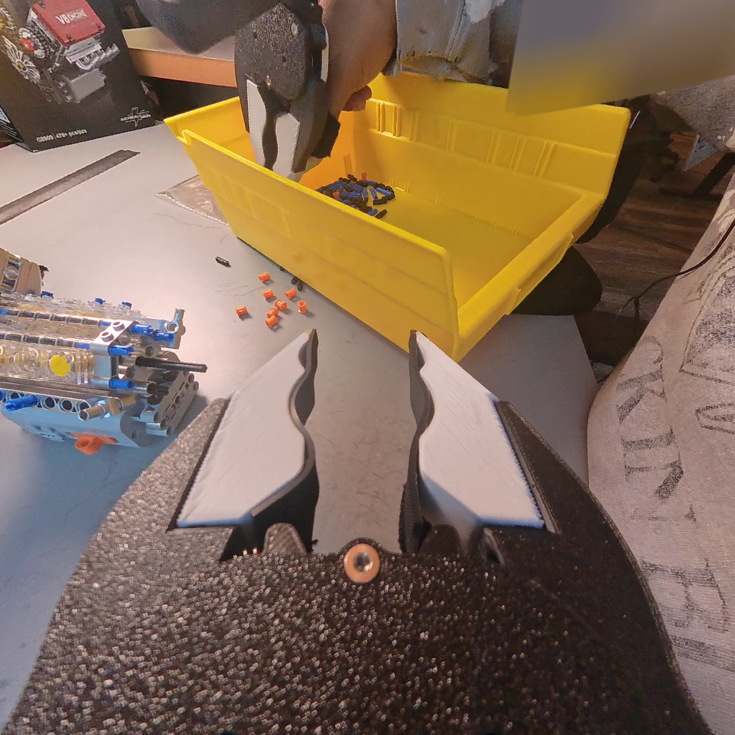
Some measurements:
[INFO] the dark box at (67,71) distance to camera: 426 mm
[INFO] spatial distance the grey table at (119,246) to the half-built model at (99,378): 241 mm
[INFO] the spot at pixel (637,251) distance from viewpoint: 1778 mm
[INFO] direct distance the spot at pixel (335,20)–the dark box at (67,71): 466 mm
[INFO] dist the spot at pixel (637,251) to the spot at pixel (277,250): 2296 mm
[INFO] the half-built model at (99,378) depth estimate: 145 mm
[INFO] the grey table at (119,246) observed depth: 310 mm
